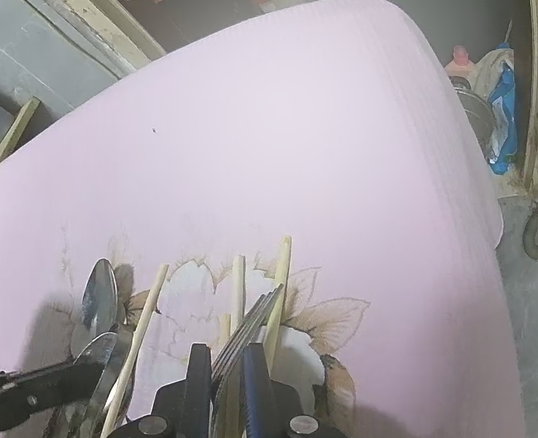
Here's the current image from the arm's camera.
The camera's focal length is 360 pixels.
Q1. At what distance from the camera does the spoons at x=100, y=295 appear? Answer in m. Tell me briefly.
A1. Close to 0.185 metres.

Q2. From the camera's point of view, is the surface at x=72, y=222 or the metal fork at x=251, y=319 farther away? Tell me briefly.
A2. The surface at x=72, y=222 is deeper.

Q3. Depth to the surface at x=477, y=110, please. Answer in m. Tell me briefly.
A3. 0.803 metres from the camera.

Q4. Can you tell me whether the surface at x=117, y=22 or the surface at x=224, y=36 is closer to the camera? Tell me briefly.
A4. The surface at x=224, y=36 is closer to the camera.

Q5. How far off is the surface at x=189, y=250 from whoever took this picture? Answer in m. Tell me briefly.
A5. Its depth is about 0.179 metres.

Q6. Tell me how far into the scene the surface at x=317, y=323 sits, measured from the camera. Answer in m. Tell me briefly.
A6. It's roughly 0.129 metres from the lens.

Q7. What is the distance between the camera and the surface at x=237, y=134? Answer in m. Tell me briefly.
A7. Roughly 0.198 metres from the viewpoint.

